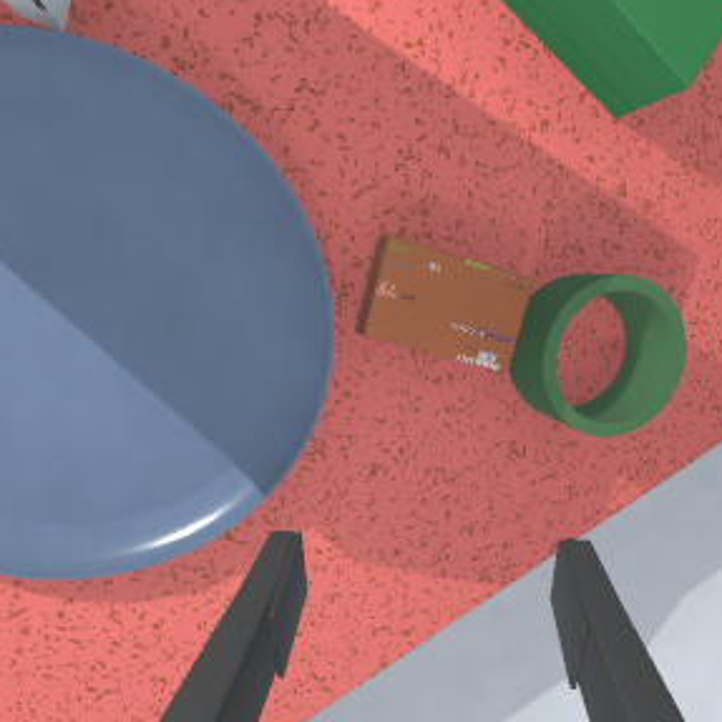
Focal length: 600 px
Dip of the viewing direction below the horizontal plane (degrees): 77
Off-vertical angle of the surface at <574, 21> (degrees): 0
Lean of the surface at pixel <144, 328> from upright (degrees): 90
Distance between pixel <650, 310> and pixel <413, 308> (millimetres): 142
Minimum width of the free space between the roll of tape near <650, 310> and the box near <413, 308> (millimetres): 7
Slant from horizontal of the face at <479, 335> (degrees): 0
